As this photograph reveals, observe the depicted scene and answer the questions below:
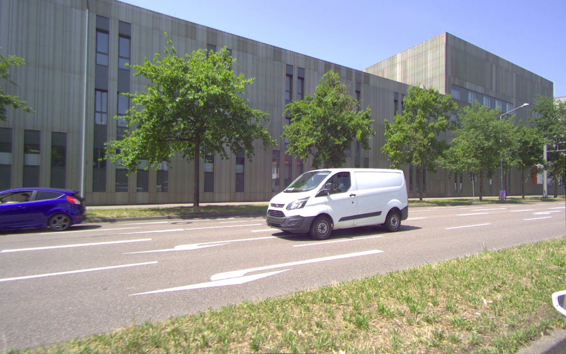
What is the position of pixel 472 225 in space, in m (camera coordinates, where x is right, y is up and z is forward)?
(6.57, -1.55, 10.18)

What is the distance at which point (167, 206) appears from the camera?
17.5 meters

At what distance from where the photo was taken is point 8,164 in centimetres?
1730

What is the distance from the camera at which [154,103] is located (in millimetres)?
13381

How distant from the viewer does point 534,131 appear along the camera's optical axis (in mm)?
41045

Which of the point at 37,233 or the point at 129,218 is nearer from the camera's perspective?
the point at 37,233

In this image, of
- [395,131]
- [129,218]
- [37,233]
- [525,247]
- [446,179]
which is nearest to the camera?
[525,247]

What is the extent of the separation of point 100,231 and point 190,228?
2768 mm

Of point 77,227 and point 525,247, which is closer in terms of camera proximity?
point 525,247

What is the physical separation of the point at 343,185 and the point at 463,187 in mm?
41376

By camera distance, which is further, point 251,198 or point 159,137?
point 251,198

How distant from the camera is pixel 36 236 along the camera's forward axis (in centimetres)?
842

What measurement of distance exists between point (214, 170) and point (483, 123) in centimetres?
2819

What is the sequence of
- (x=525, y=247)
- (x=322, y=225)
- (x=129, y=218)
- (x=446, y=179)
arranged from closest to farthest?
(x=525, y=247) → (x=322, y=225) → (x=129, y=218) → (x=446, y=179)

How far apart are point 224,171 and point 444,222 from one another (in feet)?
56.7

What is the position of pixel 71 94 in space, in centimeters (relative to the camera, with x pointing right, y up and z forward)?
(-1387, 528, 1882)

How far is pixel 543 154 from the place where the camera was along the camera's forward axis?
41321 millimetres

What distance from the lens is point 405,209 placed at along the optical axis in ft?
32.6

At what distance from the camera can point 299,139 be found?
18.5 meters

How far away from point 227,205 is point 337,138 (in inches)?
319

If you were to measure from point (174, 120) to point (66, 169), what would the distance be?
33.8 feet

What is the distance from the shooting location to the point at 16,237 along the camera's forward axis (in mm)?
7963

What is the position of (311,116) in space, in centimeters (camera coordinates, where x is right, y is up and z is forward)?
(183, 416, 2003)
